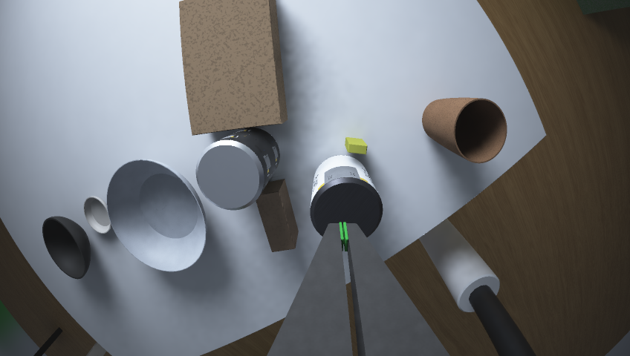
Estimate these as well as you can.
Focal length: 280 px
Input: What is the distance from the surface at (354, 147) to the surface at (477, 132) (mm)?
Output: 158
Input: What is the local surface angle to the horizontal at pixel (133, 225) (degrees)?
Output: 50
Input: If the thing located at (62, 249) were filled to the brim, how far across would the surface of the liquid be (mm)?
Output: 129
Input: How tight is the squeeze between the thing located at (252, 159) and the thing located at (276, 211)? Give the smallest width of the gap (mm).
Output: 5
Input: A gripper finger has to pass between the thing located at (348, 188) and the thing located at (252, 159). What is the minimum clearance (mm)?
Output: 50
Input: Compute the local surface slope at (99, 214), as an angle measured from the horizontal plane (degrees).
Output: 0
